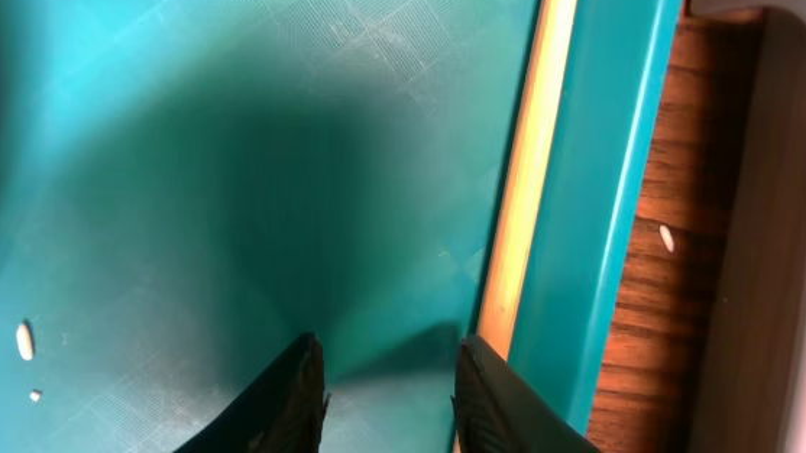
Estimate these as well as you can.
Vertically, in the tool's frame, how far is it from the tool tip's line to the teal tray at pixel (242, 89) (mm)?

Offset is 51 mm up.

Please report the left/right offset of the teal tray from the gripper. Give it in mm.

Maybe 28 mm left.

Is the teal tray beyond where the jaws end up after a 40 mm advance along their pointing direction? True or false?

False

